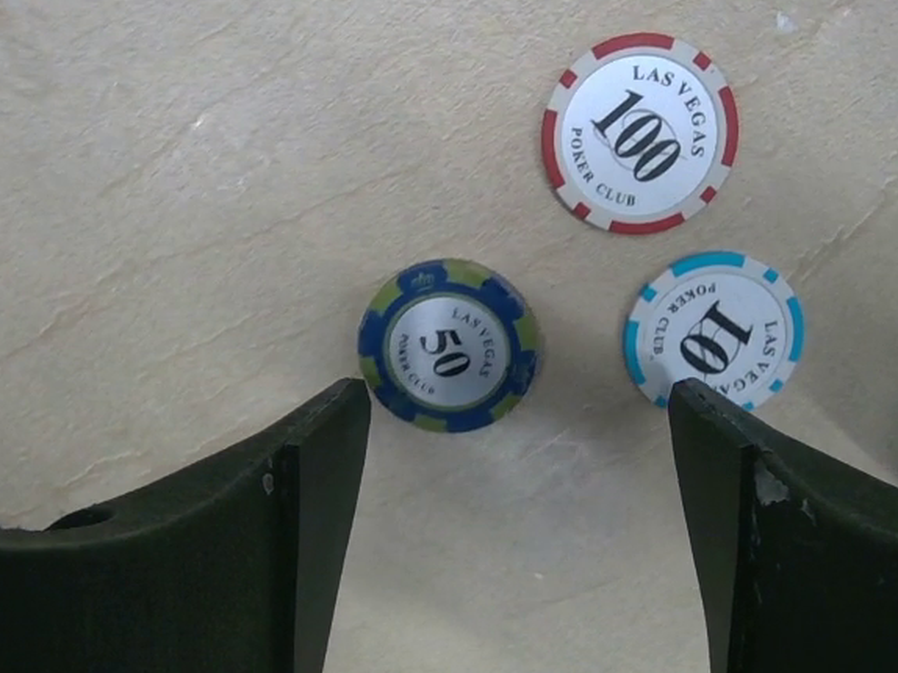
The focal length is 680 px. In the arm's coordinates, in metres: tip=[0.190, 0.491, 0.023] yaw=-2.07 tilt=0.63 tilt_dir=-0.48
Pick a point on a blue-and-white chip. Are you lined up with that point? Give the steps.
Blue-and-white chip: at (714, 331)
Going straight down, the gripper lands at: (518, 385)
Gap right in the image ≈ 0.043 m
Gap up in the image ≈ 0.012 m
Image right, in the arm's axes = (cos(yaw), sin(yaw)) = (cos(-2.07), sin(-2.07)) = (-0.479, -0.878)
Image up, in the arm's axes = (-sin(yaw), cos(yaw)) = (0.878, -0.479)
Move = gap right * image right + gap up * image up = 0.043 * (-0.479, -0.878) + 0.012 * (0.878, -0.479) = (-0.010, -0.044) m
Target = tip + move = (0.190, 0.491) + (-0.010, -0.044) = (0.180, 0.447) m
Distance to move = sqrt((-0.010)^2 + (-0.044)^2) = 0.045 m
Lined up (within 0.02 m)? 0.045 >= 0.02, so no
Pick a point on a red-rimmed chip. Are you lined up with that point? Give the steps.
Red-rimmed chip: at (639, 127)
Going straight down, the gripper lands at: (518, 385)
Gap right in the image ≈ 0.024 m
Gap up in the image ≈ 0.056 m
Image right, in the arm's axes = (cos(yaw), sin(yaw)) = (cos(-2.07), sin(-2.07)) = (-0.479, -0.878)
Image up, in the arm's axes = (-sin(yaw), cos(yaw)) = (0.878, -0.479)
Move = gap right * image right + gap up * image up = 0.024 * (-0.479, -0.878) + 0.056 * (0.878, -0.479) = (0.038, -0.048) m
Target = tip + move = (0.190, 0.491) + (0.038, -0.048) = (0.228, 0.443) m
Distance to move = sqrt(0.038^2 + (-0.048)^2) = 0.061 m
Lined up (within 0.02 m)? 0.061 >= 0.02, so no
